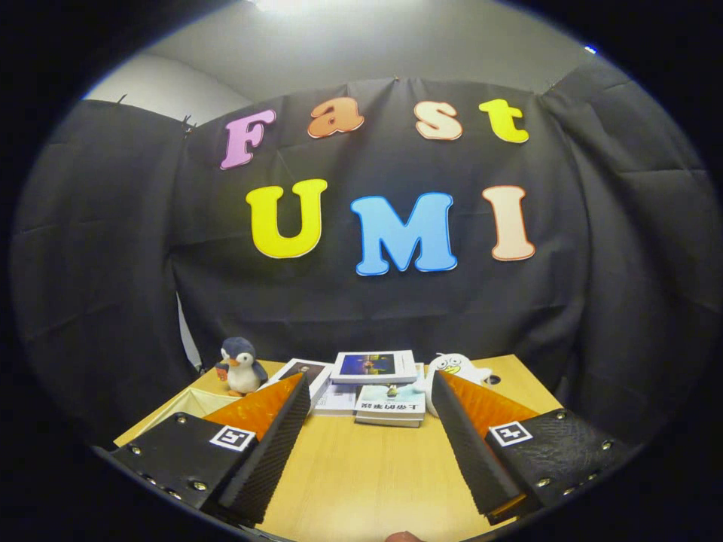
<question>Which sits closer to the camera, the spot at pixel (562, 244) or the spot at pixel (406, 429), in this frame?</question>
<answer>The spot at pixel (406, 429), by the look of it.</answer>
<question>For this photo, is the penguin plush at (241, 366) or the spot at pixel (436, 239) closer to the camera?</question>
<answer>The penguin plush at (241, 366).</answer>
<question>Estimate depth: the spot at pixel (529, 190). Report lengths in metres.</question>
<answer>The spot at pixel (529, 190) sits about 0.722 meters away.</answer>
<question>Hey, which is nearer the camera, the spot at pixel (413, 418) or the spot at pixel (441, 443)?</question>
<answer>Going with the spot at pixel (441, 443).</answer>
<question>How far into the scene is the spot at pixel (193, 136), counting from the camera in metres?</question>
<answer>The spot at pixel (193, 136) sits about 0.919 meters away.</answer>
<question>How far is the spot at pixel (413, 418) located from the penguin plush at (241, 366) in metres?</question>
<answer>0.500 meters</answer>
